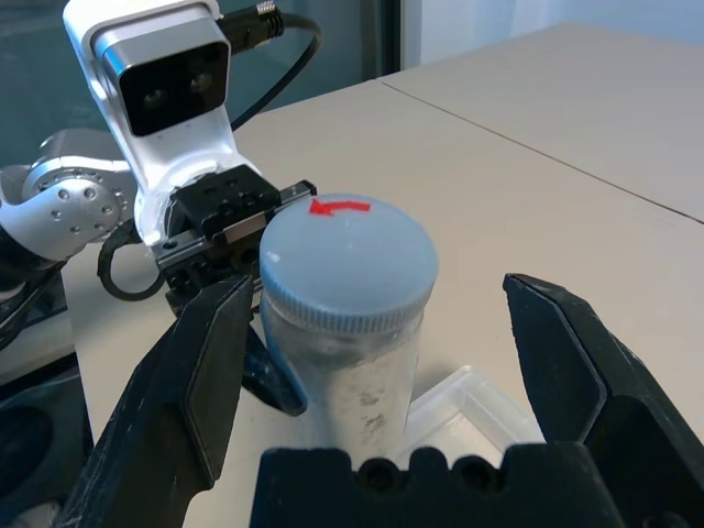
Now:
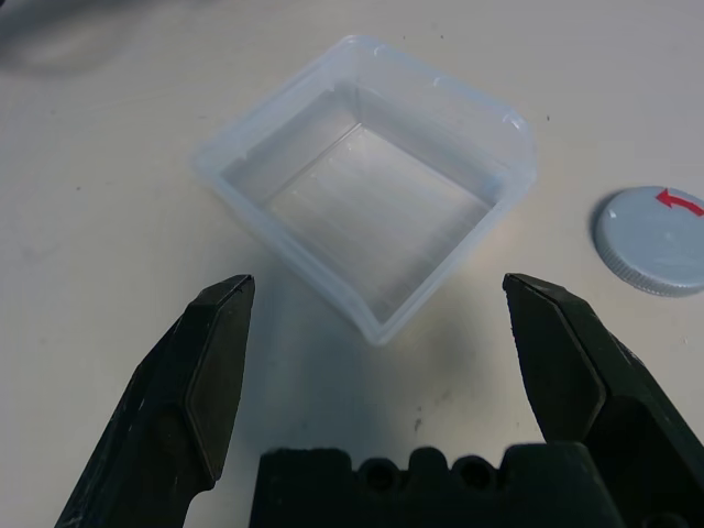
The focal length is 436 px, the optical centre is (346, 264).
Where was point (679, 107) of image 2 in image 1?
out of view
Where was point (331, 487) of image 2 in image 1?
on the gripper
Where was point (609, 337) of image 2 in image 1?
on the gripper
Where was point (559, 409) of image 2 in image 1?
on the gripper
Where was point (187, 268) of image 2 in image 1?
hidden
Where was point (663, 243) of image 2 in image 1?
out of view
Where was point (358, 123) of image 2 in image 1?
[458, 410]
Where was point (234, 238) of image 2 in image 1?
hidden
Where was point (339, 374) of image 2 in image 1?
out of view
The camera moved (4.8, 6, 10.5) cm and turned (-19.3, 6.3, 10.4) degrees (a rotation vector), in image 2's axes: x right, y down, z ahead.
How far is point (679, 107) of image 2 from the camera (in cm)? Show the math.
In image 1: out of view, so can't triangulate
Estimated depth ≈ 22.3 cm
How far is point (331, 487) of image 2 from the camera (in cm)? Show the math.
In image 1: it moves with the camera, so can't triangulate
Estimated depth ≈ 6.2 cm
